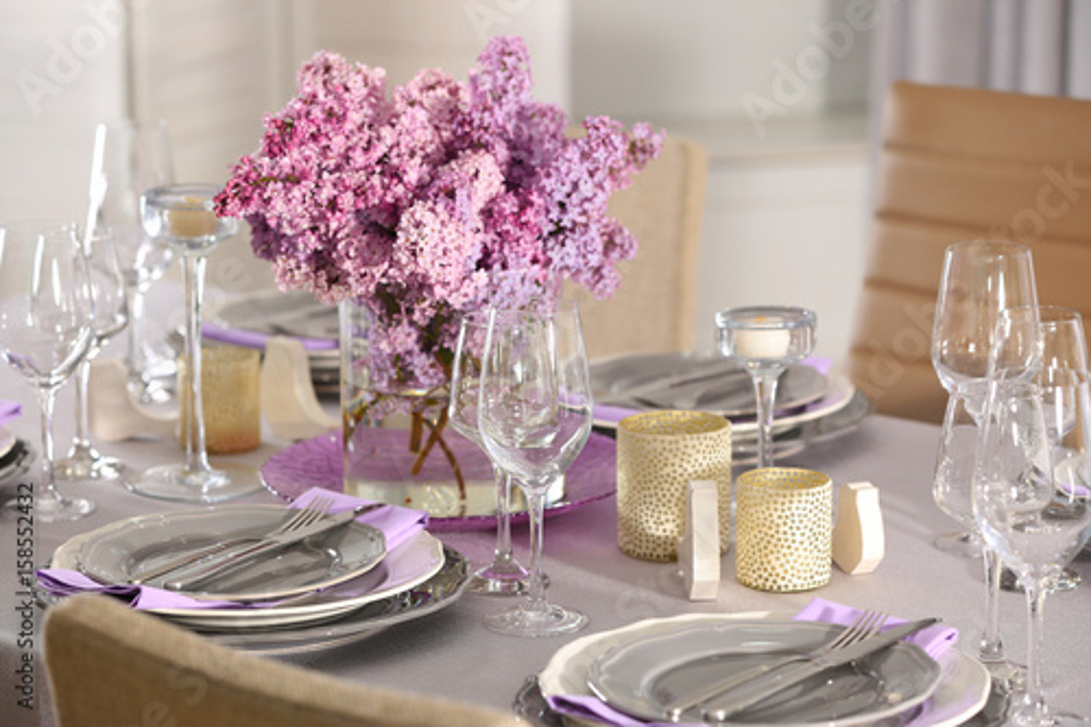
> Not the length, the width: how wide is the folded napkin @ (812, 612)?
0.10 meters
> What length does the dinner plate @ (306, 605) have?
0.27 meters
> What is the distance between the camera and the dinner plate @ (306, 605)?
1.68 meters
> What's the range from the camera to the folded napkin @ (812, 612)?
1.67 meters
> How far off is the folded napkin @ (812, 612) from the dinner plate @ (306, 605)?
0.35 meters
